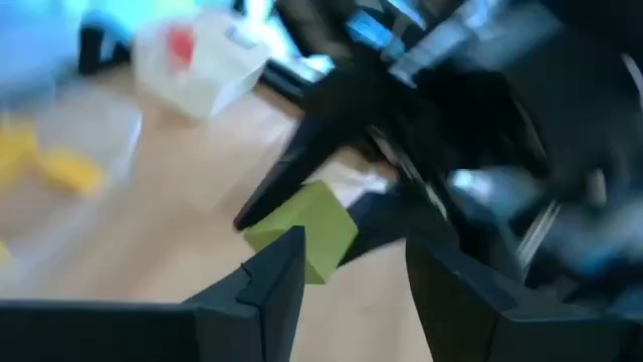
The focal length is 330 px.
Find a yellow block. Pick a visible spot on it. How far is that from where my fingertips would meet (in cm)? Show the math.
Where the fingertips would meet: pixel (354, 241), depth ≈ 11.0 cm
Yellow block: pixel (74, 171), depth ≈ 33.1 cm
Ahead = object depth - fingertip depth = 33.1 - 11.0 = 22.1 cm
Right of the fingertips ≈ -26.6 cm
Down from the fingertips ≈ -3.2 cm
Total distance = √(ahead² + right² + down²) = √(22.1² + (-26.6)² + (-3.2)²) = 34.7 cm
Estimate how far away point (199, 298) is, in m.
0.061
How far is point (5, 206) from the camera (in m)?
0.291
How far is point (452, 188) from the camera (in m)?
0.170
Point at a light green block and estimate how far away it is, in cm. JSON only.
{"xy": [313, 210], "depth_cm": 13.7}
